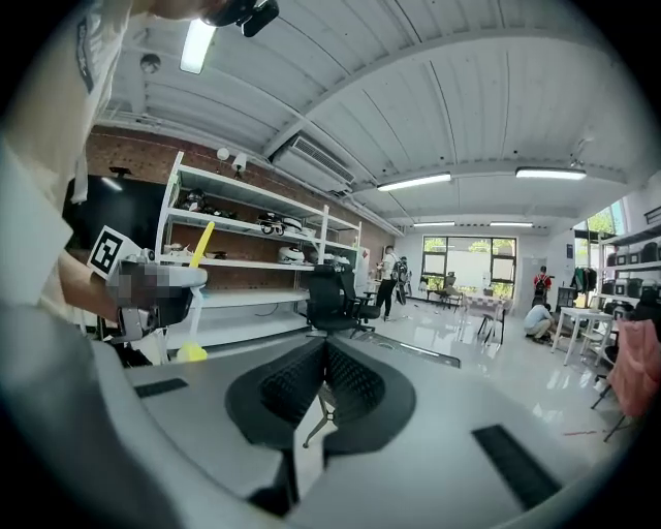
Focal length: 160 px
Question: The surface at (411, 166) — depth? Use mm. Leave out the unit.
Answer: 2288

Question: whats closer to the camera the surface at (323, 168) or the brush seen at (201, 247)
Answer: brush seen at (201, 247)

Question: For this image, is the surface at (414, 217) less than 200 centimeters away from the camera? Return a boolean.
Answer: False

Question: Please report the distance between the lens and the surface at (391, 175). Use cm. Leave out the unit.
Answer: 266.2

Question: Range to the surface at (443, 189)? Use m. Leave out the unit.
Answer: 2.681

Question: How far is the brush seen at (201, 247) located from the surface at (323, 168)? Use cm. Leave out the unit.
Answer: 264.0

